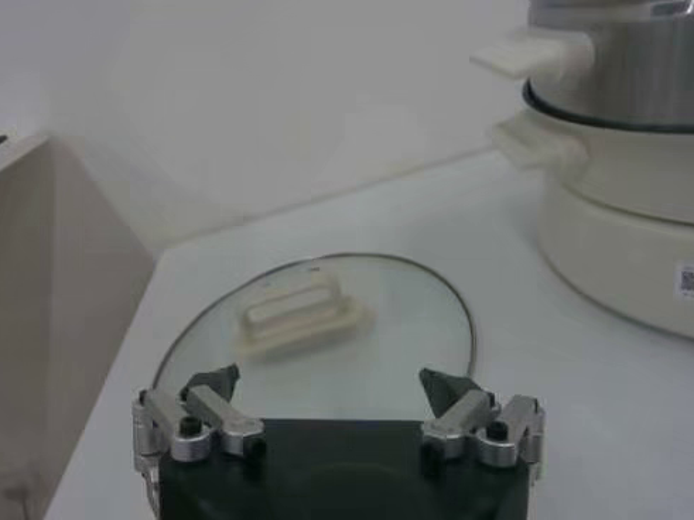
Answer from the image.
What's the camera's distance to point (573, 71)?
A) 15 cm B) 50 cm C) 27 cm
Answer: C
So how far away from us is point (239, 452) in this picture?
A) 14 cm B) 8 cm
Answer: A
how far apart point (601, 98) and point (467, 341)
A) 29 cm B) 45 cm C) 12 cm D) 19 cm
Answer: D
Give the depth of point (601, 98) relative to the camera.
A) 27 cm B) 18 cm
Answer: A
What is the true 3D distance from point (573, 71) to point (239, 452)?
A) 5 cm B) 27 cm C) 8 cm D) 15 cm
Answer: B
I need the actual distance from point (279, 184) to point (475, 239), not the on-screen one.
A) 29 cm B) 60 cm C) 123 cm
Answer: A
